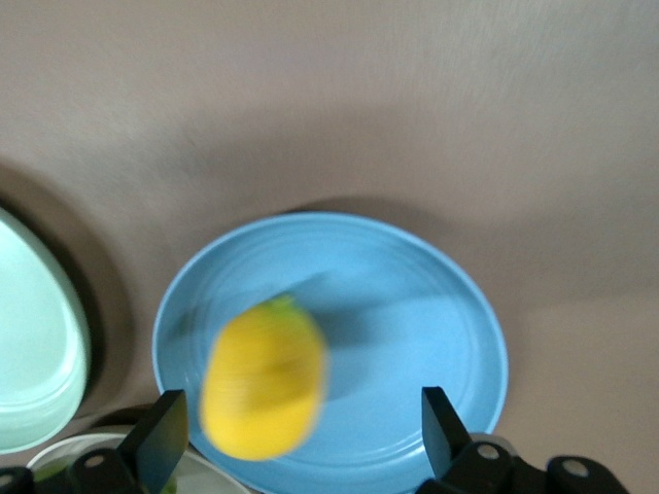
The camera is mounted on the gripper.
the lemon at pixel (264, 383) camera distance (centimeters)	18.2
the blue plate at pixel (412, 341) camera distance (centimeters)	22.3
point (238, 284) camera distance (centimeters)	22.0
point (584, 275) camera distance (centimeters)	21.0
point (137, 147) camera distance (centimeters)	21.4
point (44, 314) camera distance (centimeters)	25.1
